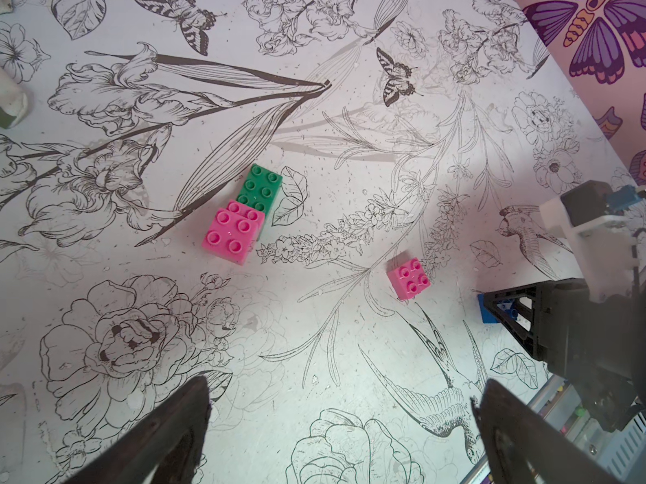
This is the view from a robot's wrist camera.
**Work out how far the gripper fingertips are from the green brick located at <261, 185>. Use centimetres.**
21.2 cm

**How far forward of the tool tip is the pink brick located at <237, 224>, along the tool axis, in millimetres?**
131 mm

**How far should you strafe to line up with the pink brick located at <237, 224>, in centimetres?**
Left by 8.3 cm

